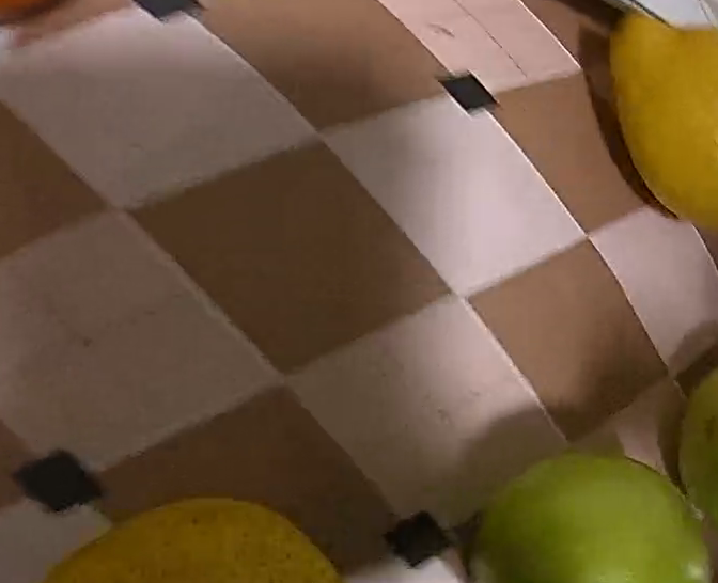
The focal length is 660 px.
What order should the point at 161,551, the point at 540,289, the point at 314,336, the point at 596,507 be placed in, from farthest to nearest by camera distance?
the point at 540,289 → the point at 314,336 → the point at 596,507 → the point at 161,551

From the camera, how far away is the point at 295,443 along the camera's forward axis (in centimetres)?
13.8

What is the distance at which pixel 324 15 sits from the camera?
166mm

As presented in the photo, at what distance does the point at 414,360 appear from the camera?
6.02 inches

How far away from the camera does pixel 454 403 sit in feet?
0.508

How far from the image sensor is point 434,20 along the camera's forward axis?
18.0 centimetres

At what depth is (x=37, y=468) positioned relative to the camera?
11.6cm

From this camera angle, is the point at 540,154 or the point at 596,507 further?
the point at 540,154

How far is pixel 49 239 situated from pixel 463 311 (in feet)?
0.318

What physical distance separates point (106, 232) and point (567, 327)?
0.119 m

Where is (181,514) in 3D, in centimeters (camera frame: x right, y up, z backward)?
(-2.6, -3.3, -9.0)

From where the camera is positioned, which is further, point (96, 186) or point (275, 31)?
point (275, 31)

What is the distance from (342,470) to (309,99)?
8.8 cm

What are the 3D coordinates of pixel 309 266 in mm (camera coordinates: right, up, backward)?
(-11, 6, -147)

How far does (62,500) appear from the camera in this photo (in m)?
0.116

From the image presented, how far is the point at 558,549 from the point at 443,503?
0.125ft

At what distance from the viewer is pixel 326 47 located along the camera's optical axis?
163mm

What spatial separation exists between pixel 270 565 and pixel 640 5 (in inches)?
7.77

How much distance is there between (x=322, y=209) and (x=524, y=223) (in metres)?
0.058

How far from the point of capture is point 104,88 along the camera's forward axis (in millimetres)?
139

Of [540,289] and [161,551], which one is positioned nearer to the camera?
[161,551]

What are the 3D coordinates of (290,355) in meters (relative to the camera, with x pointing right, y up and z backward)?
(-0.015, -0.014, -0.141)

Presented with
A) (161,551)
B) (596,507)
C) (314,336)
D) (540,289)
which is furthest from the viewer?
(540,289)
